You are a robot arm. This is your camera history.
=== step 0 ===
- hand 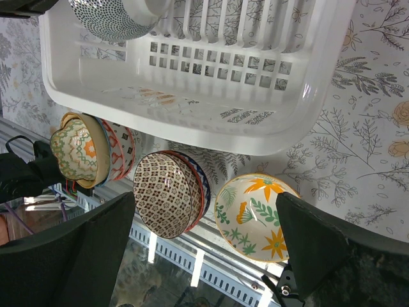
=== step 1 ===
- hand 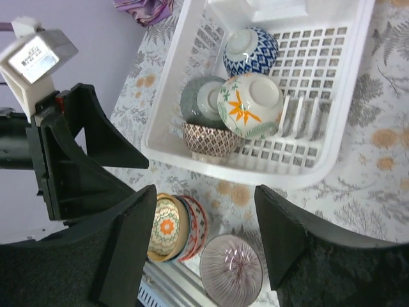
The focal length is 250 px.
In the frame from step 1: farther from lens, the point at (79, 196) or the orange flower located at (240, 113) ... orange flower located at (240, 113)
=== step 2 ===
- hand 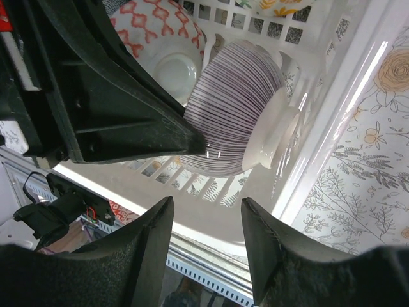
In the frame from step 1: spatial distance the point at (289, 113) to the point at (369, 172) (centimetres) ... 15.5
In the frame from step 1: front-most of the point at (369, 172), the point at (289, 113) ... point at (369, 172)
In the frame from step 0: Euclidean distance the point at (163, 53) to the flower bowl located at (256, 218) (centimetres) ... 28.1
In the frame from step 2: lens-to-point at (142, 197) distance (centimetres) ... 26.3
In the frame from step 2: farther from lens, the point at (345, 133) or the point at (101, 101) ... point at (345, 133)
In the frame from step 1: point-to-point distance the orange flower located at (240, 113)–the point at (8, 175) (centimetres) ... 66.3
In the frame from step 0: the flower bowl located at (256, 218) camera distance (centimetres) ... 37.0
